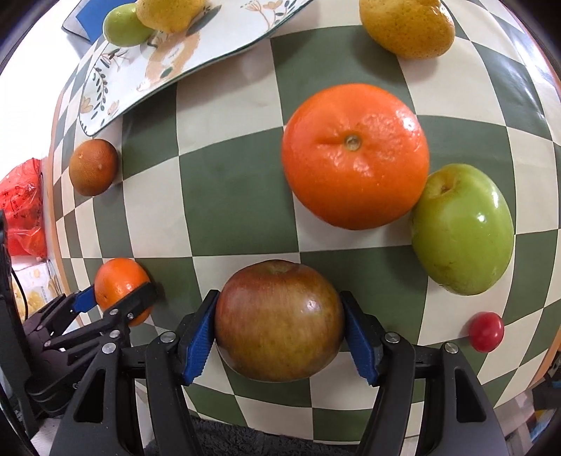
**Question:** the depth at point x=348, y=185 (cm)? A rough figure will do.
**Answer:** 7 cm

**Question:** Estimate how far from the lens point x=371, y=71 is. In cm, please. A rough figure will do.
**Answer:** 9 cm

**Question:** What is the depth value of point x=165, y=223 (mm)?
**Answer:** 152 mm

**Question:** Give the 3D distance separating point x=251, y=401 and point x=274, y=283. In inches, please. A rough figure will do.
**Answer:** 7 in

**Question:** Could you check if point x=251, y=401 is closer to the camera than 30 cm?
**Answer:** Yes

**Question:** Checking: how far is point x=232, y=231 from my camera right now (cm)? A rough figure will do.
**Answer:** 14 cm

